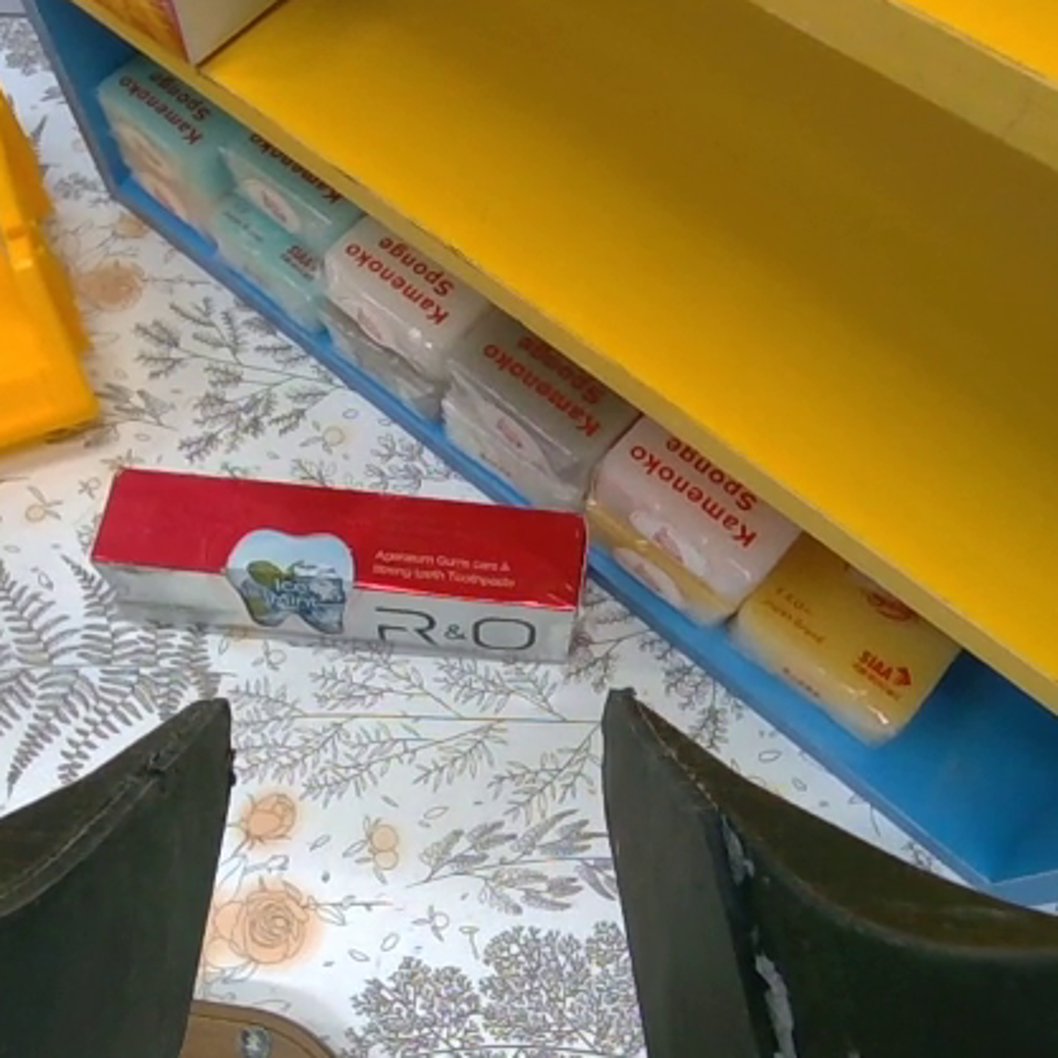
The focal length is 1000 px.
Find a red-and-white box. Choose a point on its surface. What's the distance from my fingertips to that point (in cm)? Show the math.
Where the fingertips would meet: at (415, 720), depth ≈ 14.9 cm
Red-and-white box: at (303, 561), depth ≈ 37.2 cm
Ahead = object depth - fingertip depth = 37.2 - 14.9 = 22.3 cm
Right of the fingertips ≈ -4.4 cm
Down from the fingertips ≈ -3.0 cm
Total distance = √(ahead² + right² + down²) = √(22.3² + (-4.4)² + (-3.0)²) = 22.9 cm
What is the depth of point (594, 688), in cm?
39.6
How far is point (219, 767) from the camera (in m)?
0.140
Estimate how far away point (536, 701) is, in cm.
39.5
